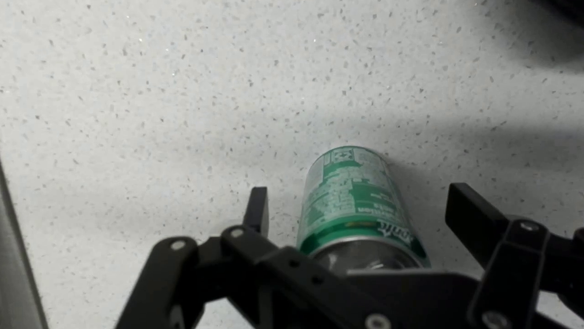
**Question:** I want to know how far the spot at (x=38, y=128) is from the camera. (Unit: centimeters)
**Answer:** The spot at (x=38, y=128) sits about 23.2 centimeters away.

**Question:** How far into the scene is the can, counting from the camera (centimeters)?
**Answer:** I'd estimate 14.5 centimeters.

